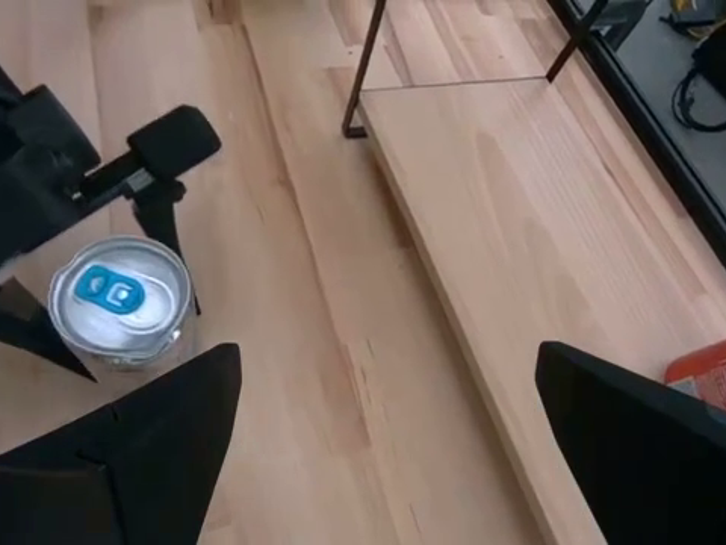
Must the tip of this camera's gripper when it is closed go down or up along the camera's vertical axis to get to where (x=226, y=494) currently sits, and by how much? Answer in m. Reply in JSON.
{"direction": "down", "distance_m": 0.110}

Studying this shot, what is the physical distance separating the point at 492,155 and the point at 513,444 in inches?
8.90

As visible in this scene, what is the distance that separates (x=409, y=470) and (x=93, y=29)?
443 mm

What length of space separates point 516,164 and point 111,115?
328 mm

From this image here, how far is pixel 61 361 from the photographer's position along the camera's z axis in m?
0.256

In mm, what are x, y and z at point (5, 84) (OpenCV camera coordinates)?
(-162, -85, 216)

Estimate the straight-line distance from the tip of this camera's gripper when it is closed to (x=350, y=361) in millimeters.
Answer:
232

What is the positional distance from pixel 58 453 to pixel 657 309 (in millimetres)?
401

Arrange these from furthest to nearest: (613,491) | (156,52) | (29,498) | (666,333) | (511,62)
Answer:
(511,62), (156,52), (666,333), (613,491), (29,498)

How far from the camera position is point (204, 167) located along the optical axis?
1.254 feet

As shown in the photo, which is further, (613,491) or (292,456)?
(292,456)

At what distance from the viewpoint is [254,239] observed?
1.190ft

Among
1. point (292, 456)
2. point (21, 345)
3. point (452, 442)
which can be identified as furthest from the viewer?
point (452, 442)

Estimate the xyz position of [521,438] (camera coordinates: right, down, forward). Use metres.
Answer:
(0.094, 0.099, 0.294)

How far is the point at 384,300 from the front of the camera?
366 mm

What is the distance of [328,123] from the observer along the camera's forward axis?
0.435m

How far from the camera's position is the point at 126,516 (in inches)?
2.45

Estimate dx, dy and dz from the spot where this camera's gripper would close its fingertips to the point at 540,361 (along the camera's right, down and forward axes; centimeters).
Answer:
(3.2, 0.0, -0.1)

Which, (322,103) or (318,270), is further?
(322,103)

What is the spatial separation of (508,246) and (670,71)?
2381mm

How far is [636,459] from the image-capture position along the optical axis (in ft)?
0.250

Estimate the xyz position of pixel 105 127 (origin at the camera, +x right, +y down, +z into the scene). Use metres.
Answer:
(-0.202, -0.113, 0.376)

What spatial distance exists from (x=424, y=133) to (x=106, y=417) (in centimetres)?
35.9

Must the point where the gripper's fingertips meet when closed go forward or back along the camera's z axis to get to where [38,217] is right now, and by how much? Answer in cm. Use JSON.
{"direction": "forward", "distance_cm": 7.1}

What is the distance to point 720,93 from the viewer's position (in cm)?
208.8

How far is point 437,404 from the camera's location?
0.339 metres

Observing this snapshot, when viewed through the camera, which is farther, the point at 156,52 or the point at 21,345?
the point at 156,52
